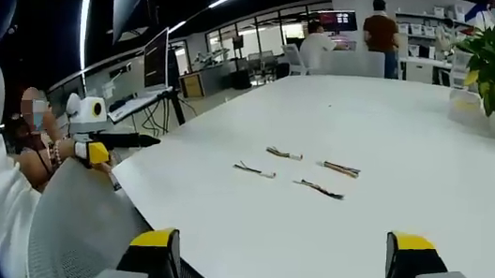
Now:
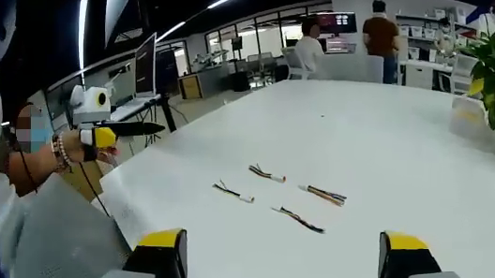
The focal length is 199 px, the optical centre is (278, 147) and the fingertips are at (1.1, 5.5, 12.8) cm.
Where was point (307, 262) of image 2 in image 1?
[331, 224]
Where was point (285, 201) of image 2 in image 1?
[305, 175]
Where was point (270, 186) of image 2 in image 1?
[289, 163]
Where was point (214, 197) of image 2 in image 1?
[235, 175]
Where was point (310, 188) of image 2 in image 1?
[326, 163]
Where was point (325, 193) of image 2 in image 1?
[341, 167]
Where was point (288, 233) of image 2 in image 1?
[309, 201]
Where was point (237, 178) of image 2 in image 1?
[256, 158]
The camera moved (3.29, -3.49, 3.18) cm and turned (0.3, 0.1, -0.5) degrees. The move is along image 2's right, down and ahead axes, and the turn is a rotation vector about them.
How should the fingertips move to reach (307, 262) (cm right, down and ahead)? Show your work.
Match in image 1: (331, 224)
Lens distortion: too large to triangulate
Depth by eye ≈ 20.5 cm
Right of the camera ≈ 3.5 cm
Down from the camera ≈ 13.6 cm
Offset = (right, down, depth) − fingertips = (3.5, 13.6, 20.5) − (1.1, 5.5, 12.8) = (2.4, 8.1, 7.7) cm
Between the fingers? no
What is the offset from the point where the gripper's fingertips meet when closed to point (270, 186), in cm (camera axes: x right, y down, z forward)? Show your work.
Match in image 1: (289, 163)
Lens distortion: small
Without the rotation = (289, 163) rotated by (-0.3, -0.1, 0.5) degrees = (289, 164)
Parallax in y = 164 − 186 = -22 px
Pixels from centre = 164 − 147 = 17 px
Depth = (focal length × move down − pixels from centre × move ahead) / parallax = (199 × (-3.49) − 17 × 3.18) / (-22) = (-694.51 − 54.06) / (-22) = -748.57 / (-22) = 34.0 cm
Right of the camera ≈ -1.3 cm
Down from the camera ≈ 6.8 cm
Offset = (right, down, depth) − fingertips = (-1.3, 6.8, 34.0) − (1.1, 5.5, 12.8) = (-2.4, 1.3, 21.2) cm
Between the fingers? no
